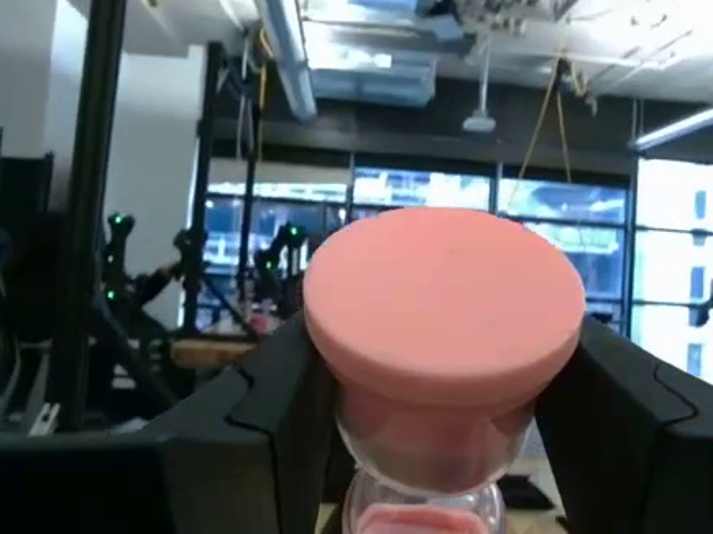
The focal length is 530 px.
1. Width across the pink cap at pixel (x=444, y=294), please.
about 1.6 in
